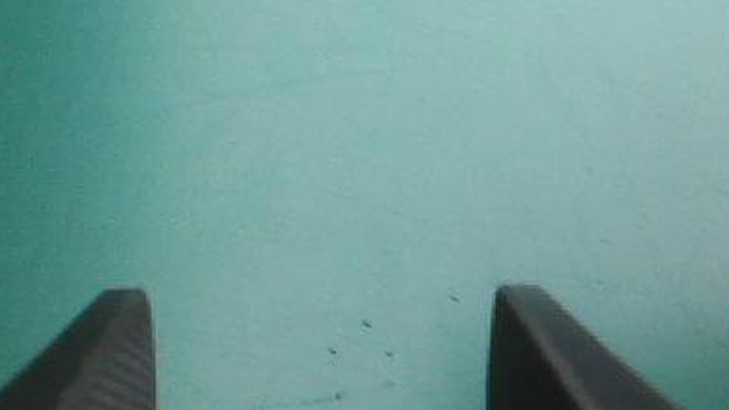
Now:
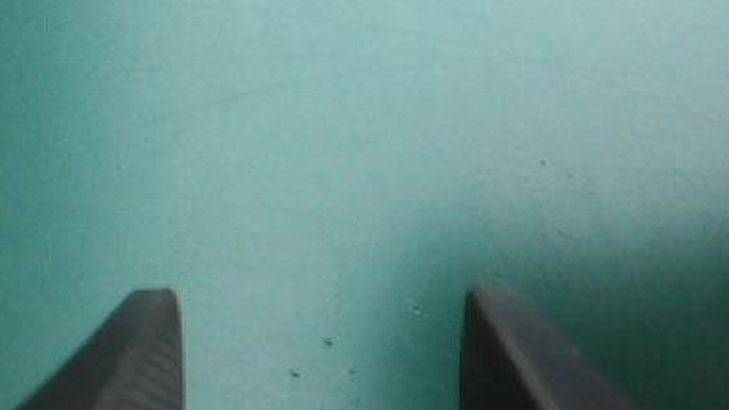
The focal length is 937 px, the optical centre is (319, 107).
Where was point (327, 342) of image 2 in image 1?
[366, 323]
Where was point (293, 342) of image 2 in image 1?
[330, 321]
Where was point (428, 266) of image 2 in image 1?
[466, 257]
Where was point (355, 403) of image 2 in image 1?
[390, 384]
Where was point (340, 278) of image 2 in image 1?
[379, 262]
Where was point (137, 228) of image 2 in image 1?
[183, 203]
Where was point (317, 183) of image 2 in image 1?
[360, 171]
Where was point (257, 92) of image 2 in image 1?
[304, 81]
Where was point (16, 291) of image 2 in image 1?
[63, 254]
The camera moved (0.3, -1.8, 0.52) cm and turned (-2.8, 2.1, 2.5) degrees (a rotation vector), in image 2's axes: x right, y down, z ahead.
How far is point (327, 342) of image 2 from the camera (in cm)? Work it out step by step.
Match in image 1: (366, 323)
Lens distortion: small
Corrected for the turn = (366, 323) rotated by (2.8, -2.1, -2.5) degrees = (340, 274)
Parallax in y = 274 - 342 = -68 px
Pixels from centre = 274 - 107 = 167 px
Depth = (focal length · move down - pixels from centre · move ahead) / parallax = (937 · (-1.8) - 167 · 0.52) / (-68) = (-1686.6 - 86.84) / (-68) = -1773.44 / (-68) = 26.1 cm
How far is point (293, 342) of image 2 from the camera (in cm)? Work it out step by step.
Match in image 1: (330, 321)
Lens distortion: small
Corrected for the turn = (330, 321) rotated by (2.8, -2.1, -2.5) degrees = (304, 273)
Parallax in y = 273 - 342 = -69 px
Pixels from centre = 273 - 107 = 166 px
Depth = (focal length · move down - pixels from centre · move ahead) / parallax = (937 · (-1.8) - 166 · 0.52) / (-69) = (-1686.6 - 86.32) / (-69) = -1772.92 / (-69) = 25.7 cm
